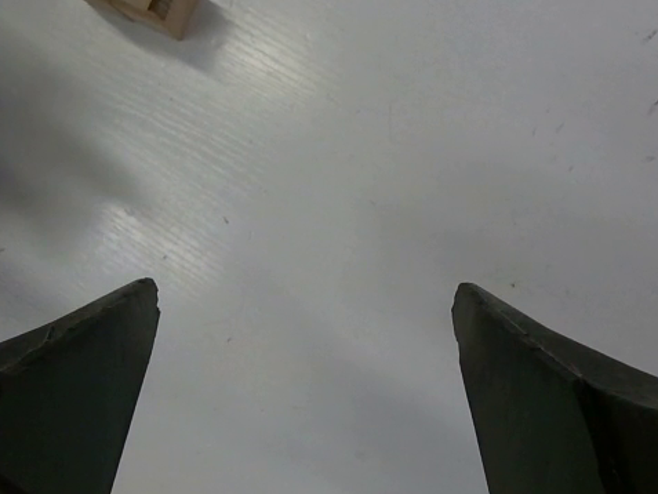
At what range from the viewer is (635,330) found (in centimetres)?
30.1

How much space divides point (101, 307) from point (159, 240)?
19.7cm

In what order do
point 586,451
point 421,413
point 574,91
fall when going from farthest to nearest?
point 421,413, point 574,91, point 586,451

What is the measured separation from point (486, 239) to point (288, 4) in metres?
0.169

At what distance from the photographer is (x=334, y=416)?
0.316 meters

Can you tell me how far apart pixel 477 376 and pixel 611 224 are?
0.213 meters

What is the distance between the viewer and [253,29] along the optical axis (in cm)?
29.6

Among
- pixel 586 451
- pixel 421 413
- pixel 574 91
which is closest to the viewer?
pixel 586 451

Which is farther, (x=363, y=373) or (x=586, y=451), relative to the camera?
(x=363, y=373)

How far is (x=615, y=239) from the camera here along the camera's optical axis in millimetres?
297

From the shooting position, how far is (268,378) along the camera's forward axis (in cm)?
31.6

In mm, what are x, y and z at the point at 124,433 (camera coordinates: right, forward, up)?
(-48, 129, -44)

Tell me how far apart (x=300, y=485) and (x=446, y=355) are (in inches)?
4.52

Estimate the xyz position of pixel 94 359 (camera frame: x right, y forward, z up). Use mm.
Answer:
(-48, 110, -23)

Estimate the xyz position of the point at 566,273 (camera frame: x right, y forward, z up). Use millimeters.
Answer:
(131, 300, -15)

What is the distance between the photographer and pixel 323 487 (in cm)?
32.1

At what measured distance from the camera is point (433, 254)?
30.3 centimetres

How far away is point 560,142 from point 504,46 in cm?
6.1

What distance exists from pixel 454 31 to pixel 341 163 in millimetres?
94

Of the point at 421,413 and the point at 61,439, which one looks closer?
the point at 61,439

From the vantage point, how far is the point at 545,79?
29.0 centimetres

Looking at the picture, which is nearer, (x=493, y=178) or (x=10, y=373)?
(x=10, y=373)

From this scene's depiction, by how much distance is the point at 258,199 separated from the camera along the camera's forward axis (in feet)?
1.001
